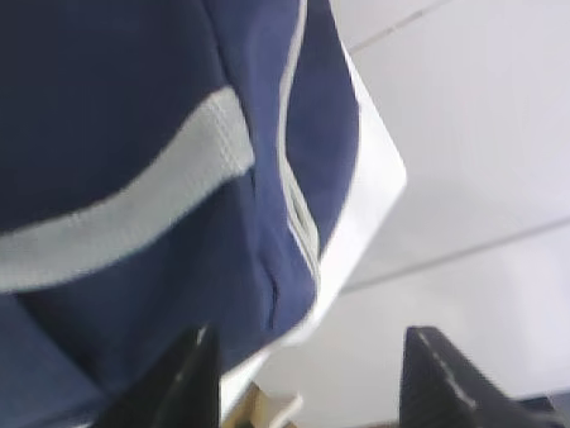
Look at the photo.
The point at 162,369 — depth, in millimetres? No need to be exact. Digits only.
99
Quick one: depth of the point at 498,334, in millimetres? No need to be exact. Digits only.
884
camera to the point at 364,308 longer than camera to the point at 359,32? Return a boolean.
true
depth of the point at 563,56
Answer in millimetres. No need to be exact. Digits only.
608
How far away does the point at 525,283 sit from the point where this was shot, in millimetres? No need to be exact. Digits only.
807
At what distance from the camera does the point at 518,353 appear, in millimetres? No need to be exact. Digits only.
893
How distant is the point at 498,334 from the point at 525,283, in millimetres? No need to be exact. Digits only.
113
